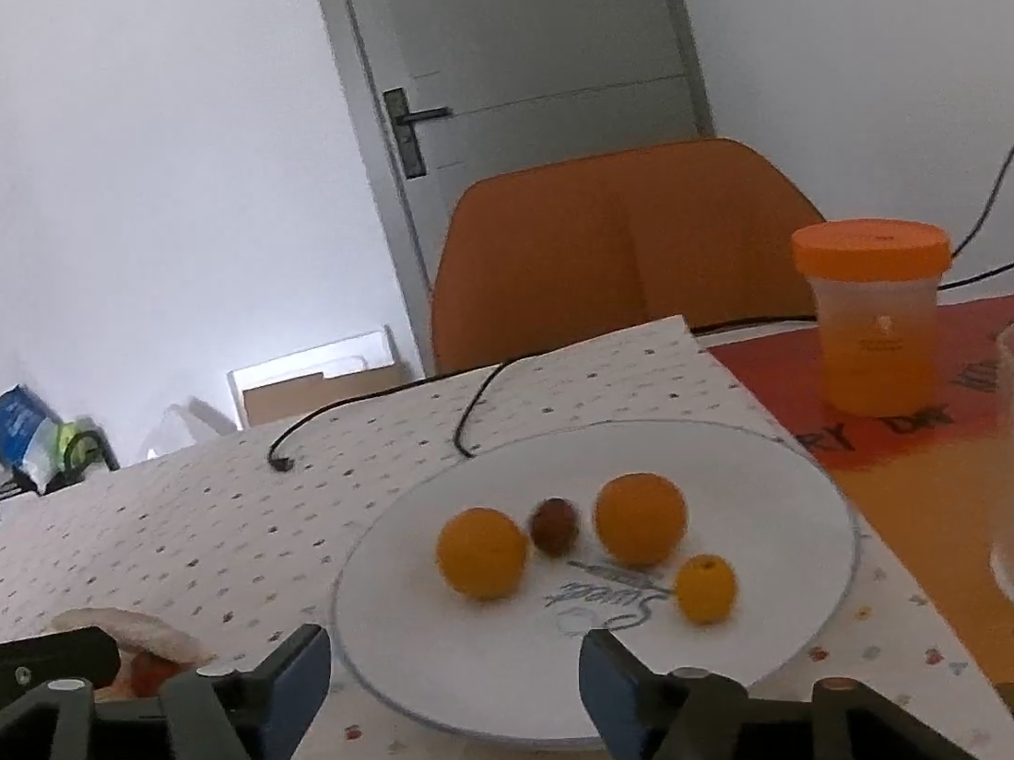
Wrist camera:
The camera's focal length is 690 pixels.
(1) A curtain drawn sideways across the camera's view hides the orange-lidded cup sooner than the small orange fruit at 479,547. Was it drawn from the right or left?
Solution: Right
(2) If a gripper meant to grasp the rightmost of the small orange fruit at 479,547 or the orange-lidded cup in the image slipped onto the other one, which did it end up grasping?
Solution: The small orange fruit
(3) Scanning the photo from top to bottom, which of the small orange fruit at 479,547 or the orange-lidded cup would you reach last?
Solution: The small orange fruit
